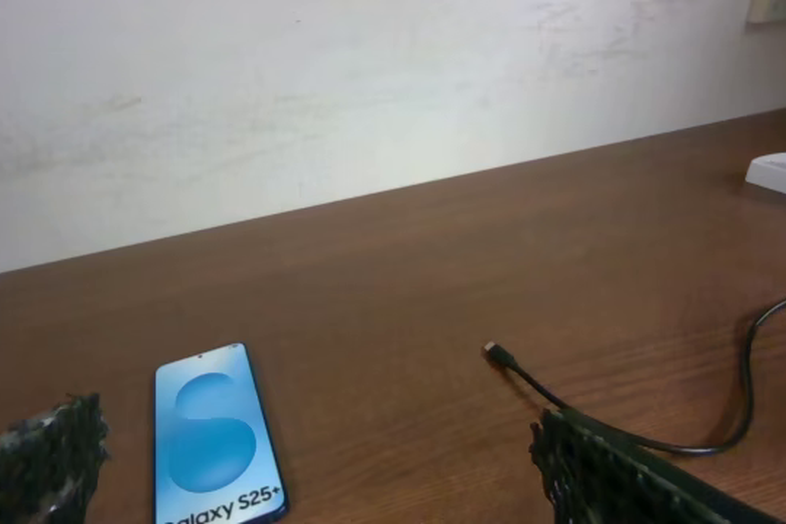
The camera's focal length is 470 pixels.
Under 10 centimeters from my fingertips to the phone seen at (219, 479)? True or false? False.
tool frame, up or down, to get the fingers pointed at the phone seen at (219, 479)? Down.
